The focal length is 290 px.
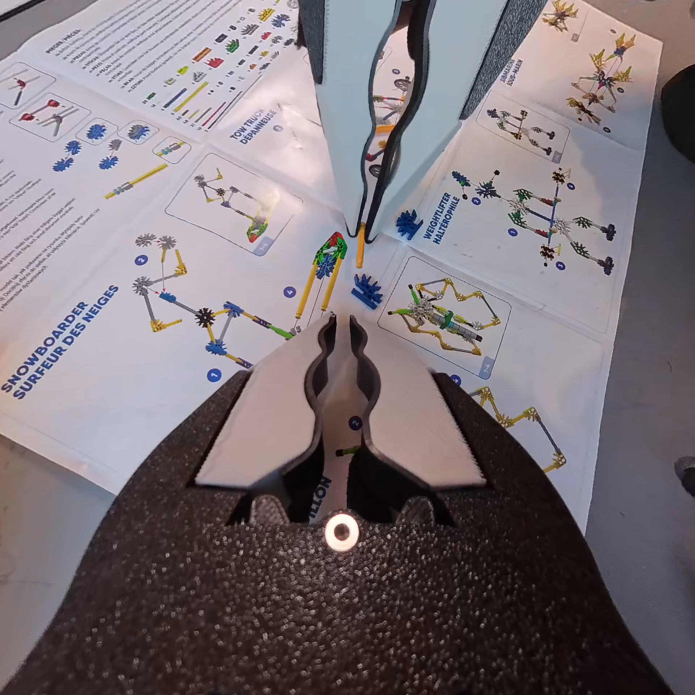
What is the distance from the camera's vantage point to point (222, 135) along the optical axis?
194 mm

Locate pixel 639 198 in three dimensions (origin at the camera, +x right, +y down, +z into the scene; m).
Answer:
(0.228, -0.116, 0.228)

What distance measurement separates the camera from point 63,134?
178 millimetres

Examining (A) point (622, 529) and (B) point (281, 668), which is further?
(A) point (622, 529)

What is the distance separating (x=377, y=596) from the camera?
4.5 centimetres

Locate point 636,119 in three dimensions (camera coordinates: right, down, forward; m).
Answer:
(0.257, -0.202, 0.259)

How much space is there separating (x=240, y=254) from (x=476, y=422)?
15.1 centimetres

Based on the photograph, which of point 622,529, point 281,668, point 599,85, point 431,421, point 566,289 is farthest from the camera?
point 599,85

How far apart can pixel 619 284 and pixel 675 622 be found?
0.609 feet

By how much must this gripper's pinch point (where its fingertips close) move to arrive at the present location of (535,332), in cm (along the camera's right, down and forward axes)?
(11.5, 0.5, 2.6)

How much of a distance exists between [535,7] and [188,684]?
19.6cm

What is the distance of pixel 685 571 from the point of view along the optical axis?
0.478 feet

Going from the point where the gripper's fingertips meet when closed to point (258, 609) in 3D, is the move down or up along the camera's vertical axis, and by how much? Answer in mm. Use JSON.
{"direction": "down", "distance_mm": 53}

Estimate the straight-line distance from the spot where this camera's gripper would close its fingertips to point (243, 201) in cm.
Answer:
10.3

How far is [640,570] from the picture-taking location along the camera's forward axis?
0.143 metres

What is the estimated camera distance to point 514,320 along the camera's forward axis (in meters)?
0.179

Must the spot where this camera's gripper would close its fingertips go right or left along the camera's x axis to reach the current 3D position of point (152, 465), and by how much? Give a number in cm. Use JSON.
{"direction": "left", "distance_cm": 4.5}

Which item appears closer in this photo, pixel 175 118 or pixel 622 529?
pixel 622 529

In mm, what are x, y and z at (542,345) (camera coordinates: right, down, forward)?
(118, -1, 176)

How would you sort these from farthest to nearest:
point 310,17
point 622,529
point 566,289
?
point 566,289, point 622,529, point 310,17

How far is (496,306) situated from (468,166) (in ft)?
0.374

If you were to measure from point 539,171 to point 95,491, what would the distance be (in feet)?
1.107

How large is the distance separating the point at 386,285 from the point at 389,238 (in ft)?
0.115

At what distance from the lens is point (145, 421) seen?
0.135 meters

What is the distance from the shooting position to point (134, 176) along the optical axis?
0.574 ft

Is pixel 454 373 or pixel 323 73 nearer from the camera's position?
pixel 323 73

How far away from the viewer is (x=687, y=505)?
0.156 m
